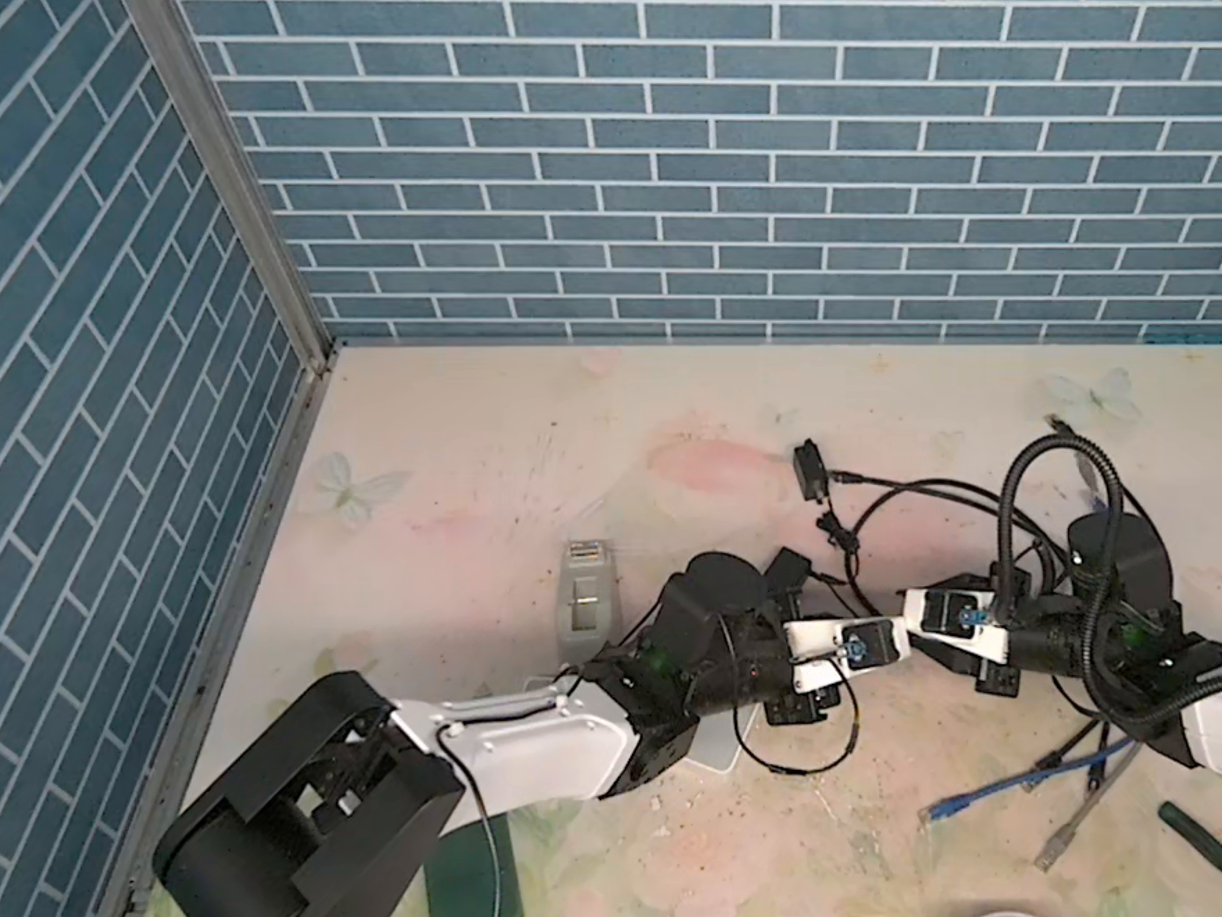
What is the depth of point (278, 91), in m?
1.016
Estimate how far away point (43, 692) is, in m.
0.806
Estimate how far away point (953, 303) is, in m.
1.234
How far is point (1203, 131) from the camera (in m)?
1.057
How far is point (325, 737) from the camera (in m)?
0.481
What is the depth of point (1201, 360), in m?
1.251
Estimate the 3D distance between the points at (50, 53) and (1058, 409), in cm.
102.1
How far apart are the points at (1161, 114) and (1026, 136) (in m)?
0.135
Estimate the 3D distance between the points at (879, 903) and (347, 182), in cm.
88.9
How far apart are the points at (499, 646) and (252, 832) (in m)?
0.525
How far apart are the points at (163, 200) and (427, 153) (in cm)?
25.1
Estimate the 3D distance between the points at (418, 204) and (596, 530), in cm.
40.9
